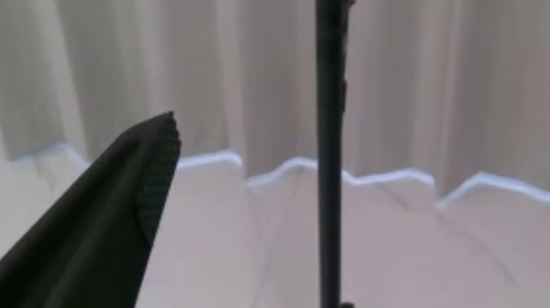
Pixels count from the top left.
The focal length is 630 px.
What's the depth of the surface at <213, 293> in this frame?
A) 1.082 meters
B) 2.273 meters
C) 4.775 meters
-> A
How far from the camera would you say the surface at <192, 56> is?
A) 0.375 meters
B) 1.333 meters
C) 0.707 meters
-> B
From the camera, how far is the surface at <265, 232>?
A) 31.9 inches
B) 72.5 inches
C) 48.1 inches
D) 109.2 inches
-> C
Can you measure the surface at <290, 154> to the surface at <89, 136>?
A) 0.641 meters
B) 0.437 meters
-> B
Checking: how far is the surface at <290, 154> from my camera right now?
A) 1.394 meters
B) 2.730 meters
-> A
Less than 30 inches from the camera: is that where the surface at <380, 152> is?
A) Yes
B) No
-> B
